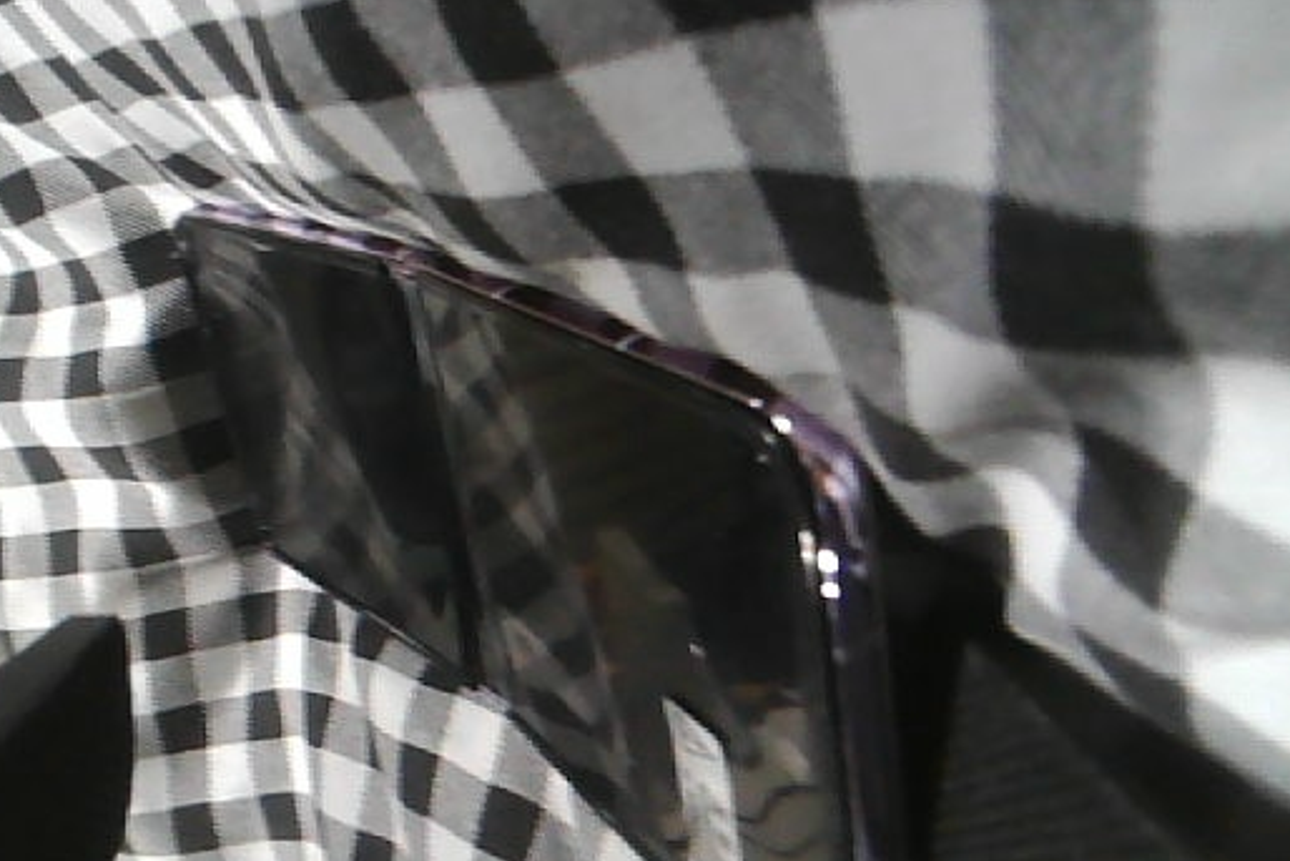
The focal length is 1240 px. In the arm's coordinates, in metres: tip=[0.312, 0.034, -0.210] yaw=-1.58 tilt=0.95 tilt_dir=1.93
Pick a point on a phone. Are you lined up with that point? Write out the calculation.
Phone: at (553, 558)
Where the gripper would land if lowered vertically: (699, 600)
Gap right in the image: about -0.026 m
Gap up in the image: about -0.016 m (as if seen from straight overhead; perspective puts the point's pixel above the landing spot)
Image right, in the arm's axes = (cos(yaw), sin(yaw)) = (cos(-1.58), sin(-1.58)) = (-0.009, -1.000)
Image up, in the arm's axes = (-sin(yaw), cos(yaw)) = (1.000, -0.009)
Move = gap right * image right + gap up * image up = -0.026 * (-0.009, -1.000) + (-0.016) * (1.000, -0.009) = (-0.016, 0.026) m
New position = tip + move = (0.312, 0.034) + (-0.016, 0.026) = (0.296, 0.060) m
Distance to move = sqrt((-0.016)^2 + 0.026^2) = 0.031 m
Lined up (within 0.02 m)? 0.031 >= 0.02, so no
